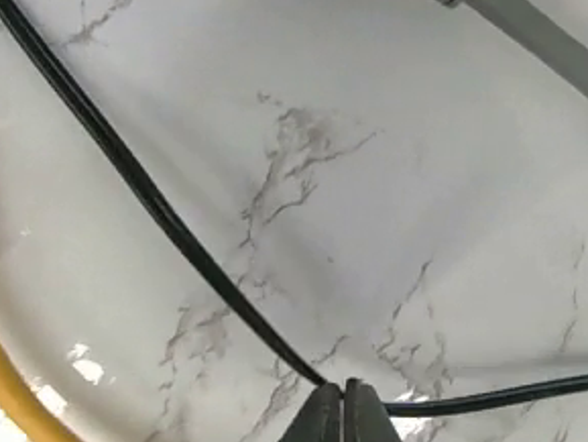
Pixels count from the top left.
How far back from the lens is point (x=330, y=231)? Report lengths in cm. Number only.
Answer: 14.9
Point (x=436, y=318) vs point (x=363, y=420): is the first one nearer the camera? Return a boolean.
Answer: False
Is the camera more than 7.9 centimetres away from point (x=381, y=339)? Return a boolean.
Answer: True
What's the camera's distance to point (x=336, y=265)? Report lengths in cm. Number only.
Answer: 15.1
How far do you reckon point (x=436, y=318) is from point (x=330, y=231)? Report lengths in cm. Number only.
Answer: 3.0
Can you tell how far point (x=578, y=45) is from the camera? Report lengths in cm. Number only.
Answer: 14.0
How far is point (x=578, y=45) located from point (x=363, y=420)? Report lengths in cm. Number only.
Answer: 7.5
